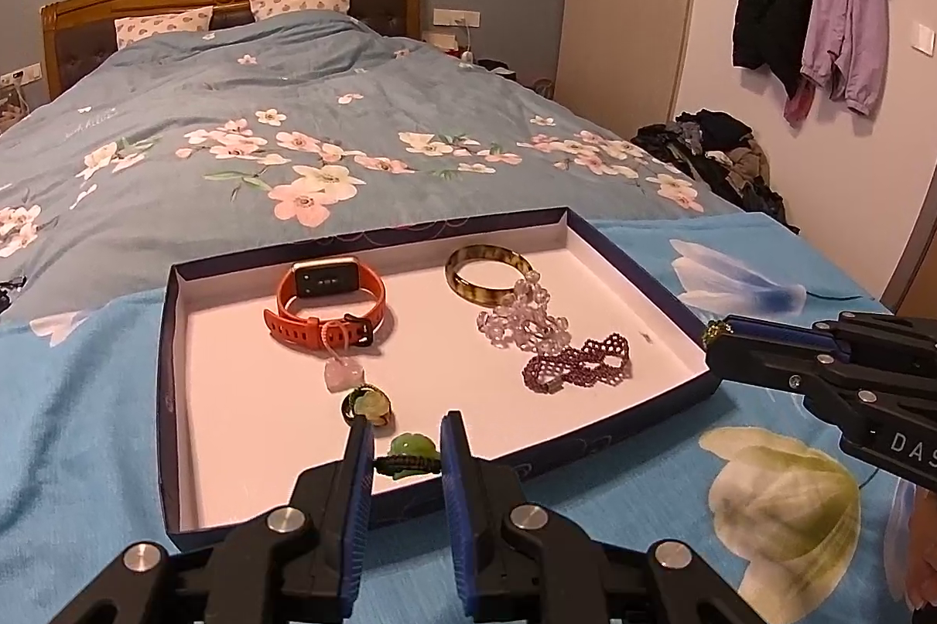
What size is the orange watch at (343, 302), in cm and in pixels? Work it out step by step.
Physical size ~ 6.8 cm
Endpoints: (278, 307), (384, 300)
Size in pixels = sqrt((384 - 278)**2 + (307 - 300)**2) = 106 px
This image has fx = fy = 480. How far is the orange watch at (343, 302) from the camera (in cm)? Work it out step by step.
Depth = focal length * physical size / size in pixels = 480 * 6.8 / 106 = 30.8 cm
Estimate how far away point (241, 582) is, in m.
0.061
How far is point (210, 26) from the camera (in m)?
1.648
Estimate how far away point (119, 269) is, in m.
0.419
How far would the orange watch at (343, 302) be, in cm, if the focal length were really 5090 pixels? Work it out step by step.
Depth = focal length * physical size / size in pixels = 5090 * 6.8 / 106 = 326.5 cm
